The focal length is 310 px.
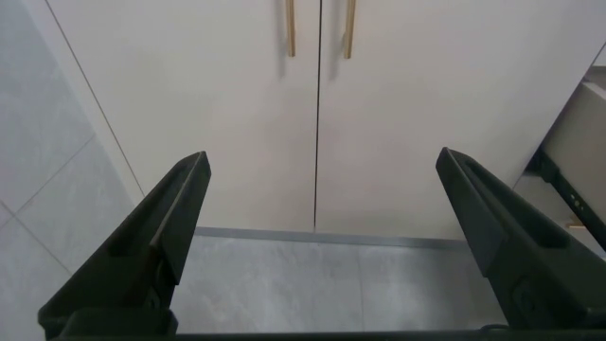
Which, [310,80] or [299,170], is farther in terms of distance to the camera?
[299,170]

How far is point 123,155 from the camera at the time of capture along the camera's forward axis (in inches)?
25.64

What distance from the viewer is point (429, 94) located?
50.6 centimetres

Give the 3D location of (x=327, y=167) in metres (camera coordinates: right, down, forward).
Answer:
(0.050, -0.015, 0.637)

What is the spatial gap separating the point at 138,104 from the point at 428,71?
50.3 centimetres

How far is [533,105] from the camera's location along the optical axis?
1.658 ft

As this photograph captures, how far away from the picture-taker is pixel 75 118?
1.834ft

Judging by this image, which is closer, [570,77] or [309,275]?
[570,77]

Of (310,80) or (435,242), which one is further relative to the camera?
(435,242)

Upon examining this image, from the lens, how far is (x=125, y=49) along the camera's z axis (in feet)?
1.605

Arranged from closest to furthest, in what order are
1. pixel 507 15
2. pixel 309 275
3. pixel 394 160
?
pixel 507 15, pixel 394 160, pixel 309 275

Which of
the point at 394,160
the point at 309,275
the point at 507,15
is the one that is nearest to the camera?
the point at 507,15

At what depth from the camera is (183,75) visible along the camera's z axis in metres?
0.513

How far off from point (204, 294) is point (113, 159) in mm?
403

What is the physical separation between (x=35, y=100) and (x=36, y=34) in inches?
4.01

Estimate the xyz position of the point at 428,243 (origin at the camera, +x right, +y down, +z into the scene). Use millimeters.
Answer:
(361, 200, 883)

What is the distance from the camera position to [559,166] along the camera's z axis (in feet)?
1.754

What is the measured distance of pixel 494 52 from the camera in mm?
452

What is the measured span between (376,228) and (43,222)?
673 mm

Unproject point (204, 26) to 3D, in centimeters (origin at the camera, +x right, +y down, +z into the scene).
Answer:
(-14.5, -22.0, 45.6)

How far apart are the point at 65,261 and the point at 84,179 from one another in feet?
0.510

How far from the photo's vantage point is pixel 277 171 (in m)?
0.654

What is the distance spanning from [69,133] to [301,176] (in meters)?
0.440
